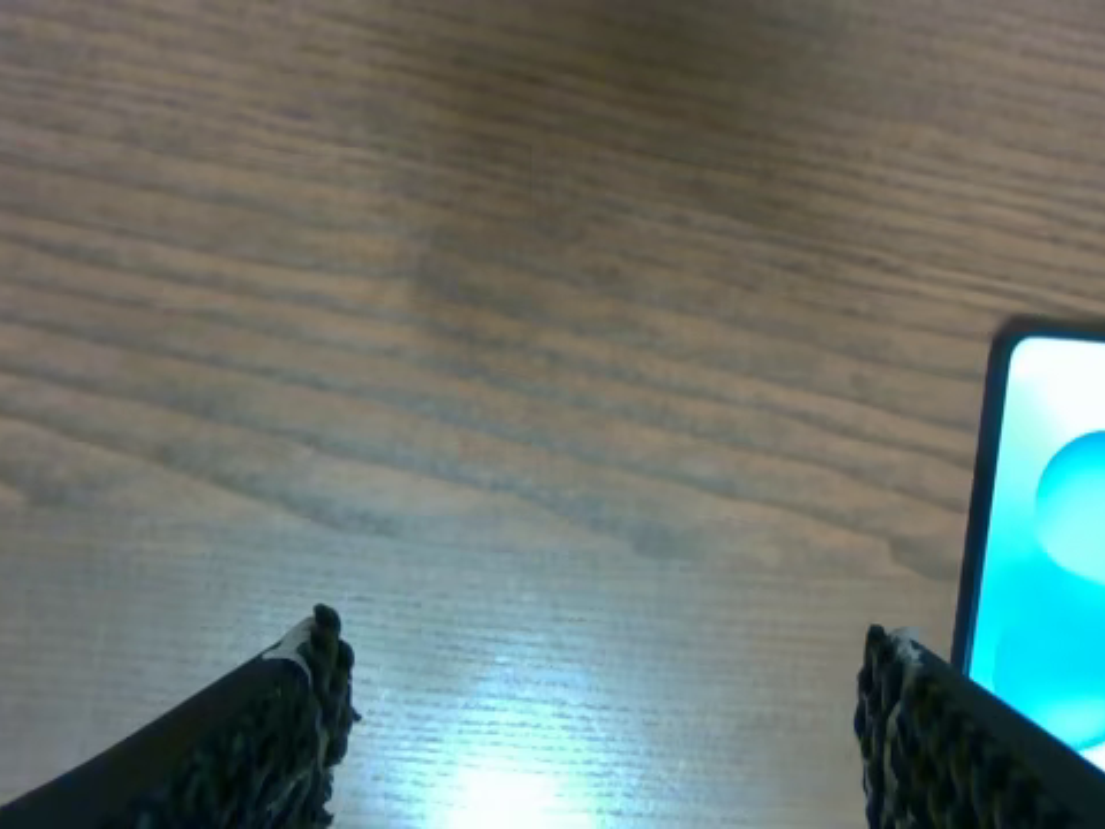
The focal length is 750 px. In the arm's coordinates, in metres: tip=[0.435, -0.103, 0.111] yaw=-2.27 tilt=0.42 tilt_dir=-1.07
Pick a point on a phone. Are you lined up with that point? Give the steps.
Phone: at (1103, 392)
Going straight down, the gripper lands at: (540, 509)
Gap right in the image ~ 0.168 m
Gap up in the image ~ 0.033 m
Image right, in the arm's axes = (cos(yaw), sin(yaw)) = (cos(-2.27), sin(-2.27)) = (-0.644, -0.765)
Image up, in the arm's axes = (-sin(yaw), cos(yaw)) = (0.765, -0.644)
Move = gap right * image right + gap up * image up = 0.168 * (-0.644, -0.765) + 0.033 * (0.765, -0.644) = (-0.083, -0.150) m
Target = tip + move = (0.435, -0.103) + (-0.083, -0.150) = (0.352, -0.253) m
Length of the move = sqrt((-0.083)**2 + (-0.150)**2) = 0.171 m
Lined up (within 0.02 m)? 0.171 >= 0.02, so no
